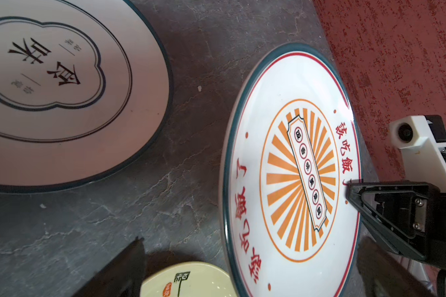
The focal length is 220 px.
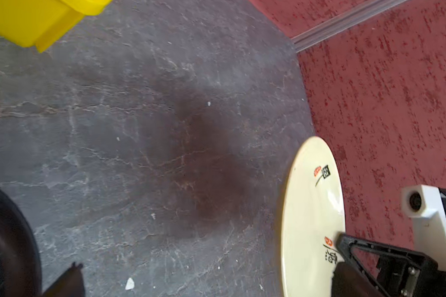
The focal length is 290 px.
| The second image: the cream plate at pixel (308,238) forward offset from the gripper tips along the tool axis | 127 millimetres |
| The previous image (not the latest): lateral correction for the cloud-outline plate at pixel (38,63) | left |
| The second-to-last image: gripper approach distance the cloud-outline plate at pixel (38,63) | 113 millimetres |
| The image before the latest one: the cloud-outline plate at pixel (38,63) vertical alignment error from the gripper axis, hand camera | up: 49 millimetres |
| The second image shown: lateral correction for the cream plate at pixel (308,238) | right: 93 millimetres |
